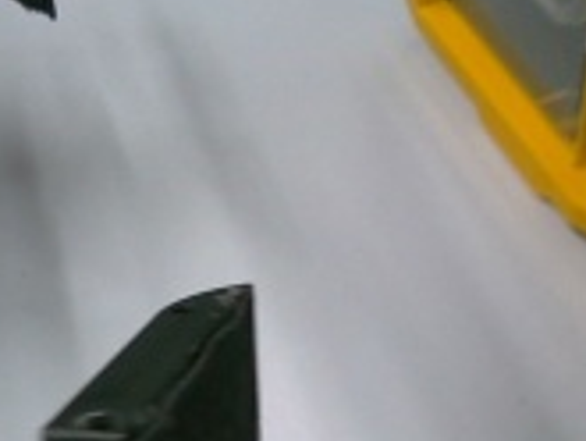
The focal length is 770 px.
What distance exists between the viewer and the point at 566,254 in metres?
0.301

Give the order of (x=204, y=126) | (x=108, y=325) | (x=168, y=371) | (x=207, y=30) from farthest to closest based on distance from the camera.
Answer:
(x=207, y=30) > (x=204, y=126) > (x=108, y=325) > (x=168, y=371)

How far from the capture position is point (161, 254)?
0.344 m

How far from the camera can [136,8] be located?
0.450 m

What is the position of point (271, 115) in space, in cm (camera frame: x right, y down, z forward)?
(-0.8, -5.0, 38.2)

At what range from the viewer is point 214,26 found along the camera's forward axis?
429mm

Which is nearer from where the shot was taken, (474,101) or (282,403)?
(282,403)

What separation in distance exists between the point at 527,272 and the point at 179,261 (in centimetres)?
14.6

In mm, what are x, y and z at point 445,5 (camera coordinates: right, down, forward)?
(73, -102, 369)

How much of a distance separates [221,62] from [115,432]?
0.356 meters

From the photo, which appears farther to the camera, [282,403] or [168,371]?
[282,403]

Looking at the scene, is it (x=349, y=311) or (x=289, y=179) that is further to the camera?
(x=289, y=179)

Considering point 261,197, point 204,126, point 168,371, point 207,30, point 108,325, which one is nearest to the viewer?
point 168,371

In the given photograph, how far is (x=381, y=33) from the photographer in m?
0.403

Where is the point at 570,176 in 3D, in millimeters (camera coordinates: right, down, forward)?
(110, -18, 296)

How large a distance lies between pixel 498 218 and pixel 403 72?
0.333ft

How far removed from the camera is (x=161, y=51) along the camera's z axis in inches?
16.71

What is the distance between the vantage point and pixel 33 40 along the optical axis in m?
0.448

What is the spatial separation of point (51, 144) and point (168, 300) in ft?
0.379

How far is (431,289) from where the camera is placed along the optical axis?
30.5 centimetres

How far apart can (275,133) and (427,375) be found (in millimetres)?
146

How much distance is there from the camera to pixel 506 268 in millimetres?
303

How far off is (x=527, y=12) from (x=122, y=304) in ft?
0.654
